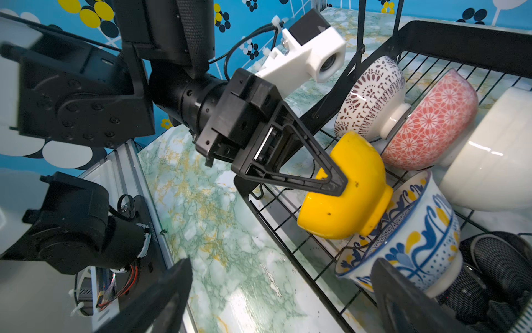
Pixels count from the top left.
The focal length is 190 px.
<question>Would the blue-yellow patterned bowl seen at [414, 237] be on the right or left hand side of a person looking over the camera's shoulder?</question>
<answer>right</answer>
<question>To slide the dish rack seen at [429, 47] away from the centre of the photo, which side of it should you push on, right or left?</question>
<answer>left</answer>
